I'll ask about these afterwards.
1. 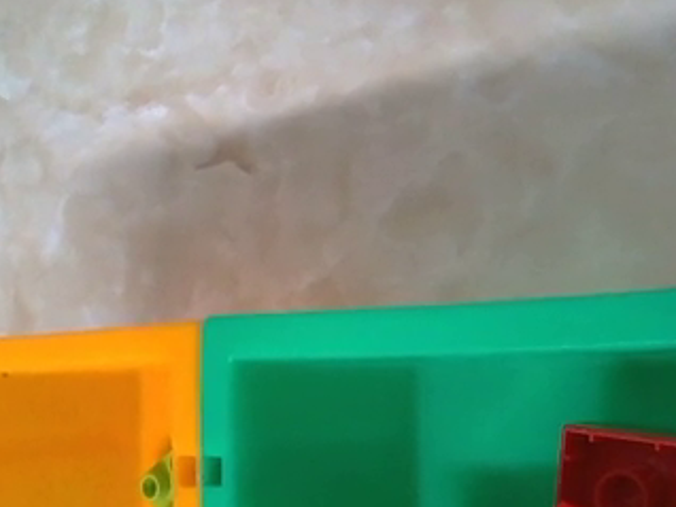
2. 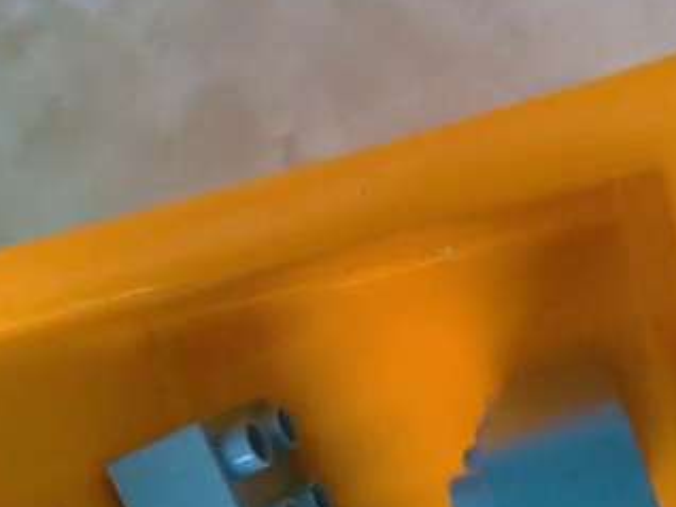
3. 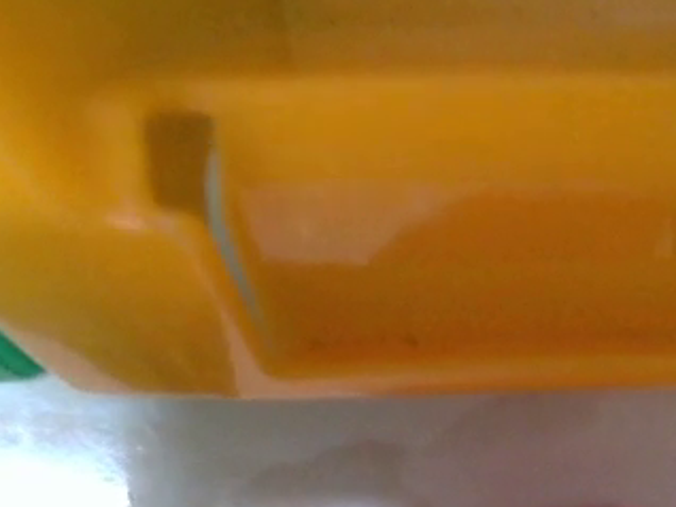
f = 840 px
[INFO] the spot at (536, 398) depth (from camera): 0.090 m.
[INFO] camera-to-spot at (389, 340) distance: 0.054 m.
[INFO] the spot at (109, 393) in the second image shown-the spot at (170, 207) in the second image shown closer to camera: The spot at (170, 207) in the second image shown.
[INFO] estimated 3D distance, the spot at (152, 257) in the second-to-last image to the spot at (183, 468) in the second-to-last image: 0.060 m.
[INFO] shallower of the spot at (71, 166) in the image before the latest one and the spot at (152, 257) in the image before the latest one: The spot at (152, 257) in the image before the latest one.
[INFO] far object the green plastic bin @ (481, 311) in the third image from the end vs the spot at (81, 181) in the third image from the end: The spot at (81, 181) in the third image from the end.
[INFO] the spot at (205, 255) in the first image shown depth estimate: 0.310 m.
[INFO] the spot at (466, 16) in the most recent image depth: 0.083 m.
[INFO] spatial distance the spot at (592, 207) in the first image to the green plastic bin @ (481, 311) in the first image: 0.086 m.
